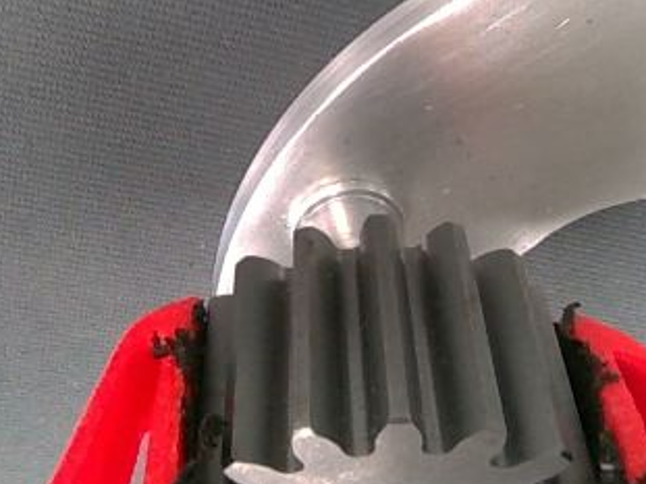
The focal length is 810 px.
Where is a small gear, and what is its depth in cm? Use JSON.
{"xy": [391, 416], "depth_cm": 7.2}
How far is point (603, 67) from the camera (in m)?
0.110
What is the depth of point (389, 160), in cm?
11.5
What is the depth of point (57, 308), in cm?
13.3
